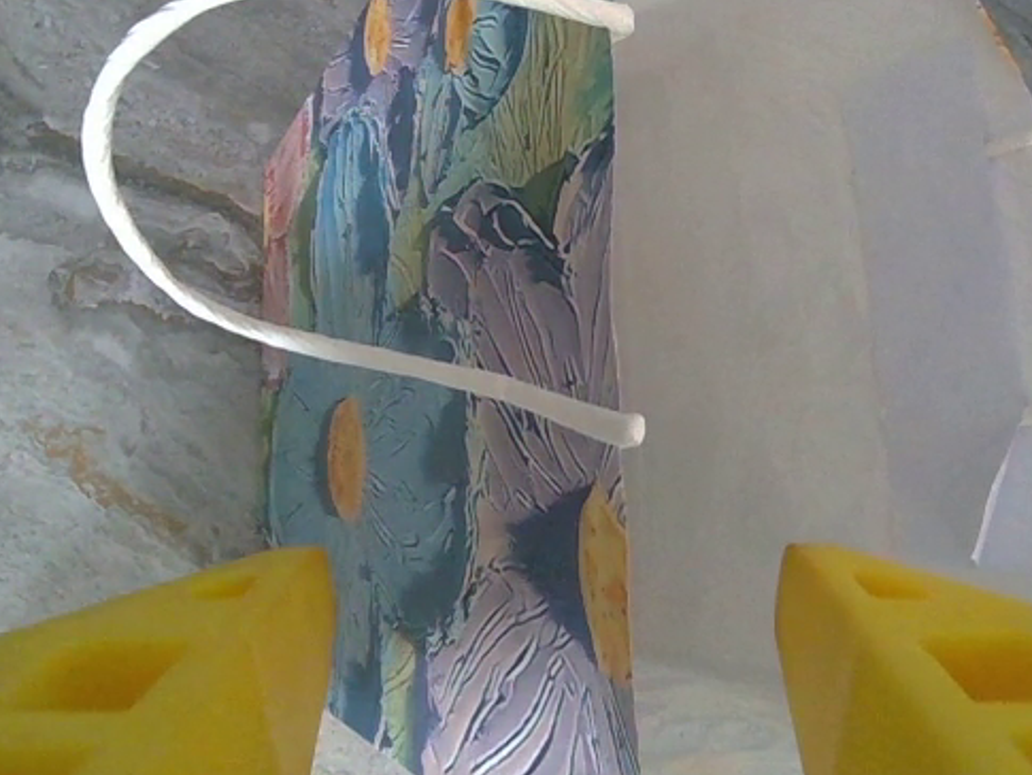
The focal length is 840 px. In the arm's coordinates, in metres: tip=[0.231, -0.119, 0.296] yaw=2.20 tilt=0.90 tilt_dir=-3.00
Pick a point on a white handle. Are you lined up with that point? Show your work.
White handle: at (624, 429)
Where the gripper would land if lowered vertically: (185, 562)
Offset right in the picture: about 0.018 m
Offset up in the picture: about 0.021 m
Picture right, in the arm's axes = (cos(yaw), sin(yaw)) = (cos(2.20), sin(2.20)) = (-0.589, 0.808)
Picture up, in the arm's axes = (-sin(yaw), cos(yaw)) = (-0.808, -0.589)
Move = offset right * picture right + offset up * picture up = 0.018 * (-0.589, 0.808) + 0.021 * (-0.808, -0.589) = (-0.028, 0.002) m
Goal = tip + move = (0.231, -0.119) + (-0.028, 0.002) = (0.203, -0.117) m
Length of the move = sqrt((-0.028)^2 + 0.002^2) = 0.028 m
Lined up (within 0.02 m)? 0.028 >= 0.02, so no
